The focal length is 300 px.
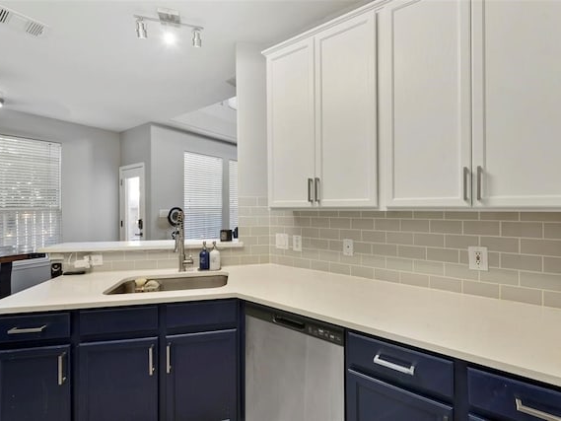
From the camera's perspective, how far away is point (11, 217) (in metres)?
3.93

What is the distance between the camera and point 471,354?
930 mm

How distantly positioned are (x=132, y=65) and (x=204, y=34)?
935 millimetres

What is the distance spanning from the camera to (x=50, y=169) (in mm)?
4329

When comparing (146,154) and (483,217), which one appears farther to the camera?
(146,154)

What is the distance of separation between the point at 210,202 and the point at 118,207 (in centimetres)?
152

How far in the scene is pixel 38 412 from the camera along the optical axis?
1.49 m

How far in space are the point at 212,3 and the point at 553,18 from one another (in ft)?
5.91

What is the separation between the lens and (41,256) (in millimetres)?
3946

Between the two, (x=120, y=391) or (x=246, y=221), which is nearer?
(x=120, y=391)

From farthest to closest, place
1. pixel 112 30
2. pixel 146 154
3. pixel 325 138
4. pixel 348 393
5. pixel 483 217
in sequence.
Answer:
pixel 146 154, pixel 112 30, pixel 325 138, pixel 483 217, pixel 348 393

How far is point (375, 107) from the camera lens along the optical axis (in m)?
1.52

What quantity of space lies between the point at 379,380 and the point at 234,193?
5.00m

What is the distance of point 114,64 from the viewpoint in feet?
9.00

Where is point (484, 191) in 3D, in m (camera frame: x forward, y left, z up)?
(1.20, -0.84, 0.08)

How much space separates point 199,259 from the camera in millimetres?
2215

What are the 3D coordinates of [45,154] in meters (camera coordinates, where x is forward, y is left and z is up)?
(4.28, 3.33, 0.80)

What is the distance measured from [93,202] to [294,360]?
4610mm

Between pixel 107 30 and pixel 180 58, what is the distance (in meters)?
0.58

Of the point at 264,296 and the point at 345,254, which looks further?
the point at 345,254

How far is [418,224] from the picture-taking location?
168cm

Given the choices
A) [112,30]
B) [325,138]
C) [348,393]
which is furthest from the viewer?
[112,30]

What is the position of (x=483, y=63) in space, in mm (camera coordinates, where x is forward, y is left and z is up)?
(1190, -822, 594)
